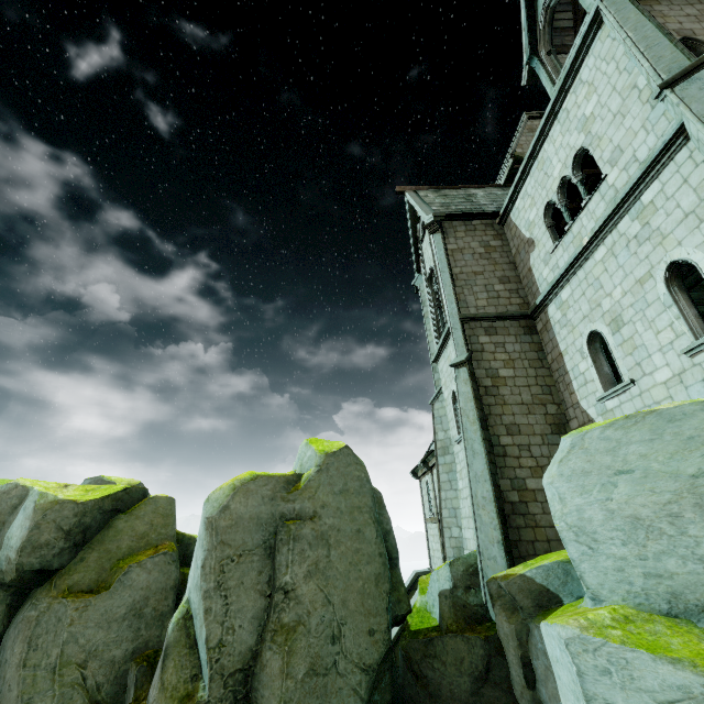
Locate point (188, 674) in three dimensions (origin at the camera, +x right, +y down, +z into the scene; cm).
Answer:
(-289, 572, 624)

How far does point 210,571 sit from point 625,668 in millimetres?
6629

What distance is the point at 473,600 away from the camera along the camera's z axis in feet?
31.8

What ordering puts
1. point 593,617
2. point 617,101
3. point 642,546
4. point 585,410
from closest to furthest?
point 593,617
point 642,546
point 617,101
point 585,410

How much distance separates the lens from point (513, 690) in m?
8.08

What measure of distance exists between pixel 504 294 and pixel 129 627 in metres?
15.7

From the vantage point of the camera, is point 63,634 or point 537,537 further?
point 537,537

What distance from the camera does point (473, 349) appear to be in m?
13.5

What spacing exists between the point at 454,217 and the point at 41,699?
19023 millimetres

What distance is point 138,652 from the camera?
7730mm

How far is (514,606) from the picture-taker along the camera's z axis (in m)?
7.88

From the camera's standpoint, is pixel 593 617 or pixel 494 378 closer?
pixel 593 617

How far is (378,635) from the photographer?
723 cm

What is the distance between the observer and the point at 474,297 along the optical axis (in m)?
14.6

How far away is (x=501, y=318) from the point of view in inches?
552

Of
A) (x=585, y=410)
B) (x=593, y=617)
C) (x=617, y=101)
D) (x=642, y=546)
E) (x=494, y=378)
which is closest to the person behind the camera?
(x=593, y=617)

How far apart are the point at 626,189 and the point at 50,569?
16331 mm

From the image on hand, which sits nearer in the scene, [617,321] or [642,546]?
[642,546]

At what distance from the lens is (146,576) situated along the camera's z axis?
333 inches

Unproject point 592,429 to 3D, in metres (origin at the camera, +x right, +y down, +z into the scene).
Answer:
(4.69, 1.51, 6.87)

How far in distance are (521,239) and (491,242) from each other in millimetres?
1479

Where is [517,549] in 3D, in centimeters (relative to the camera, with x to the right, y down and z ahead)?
(475, 567, 1011)

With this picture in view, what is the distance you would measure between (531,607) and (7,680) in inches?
411
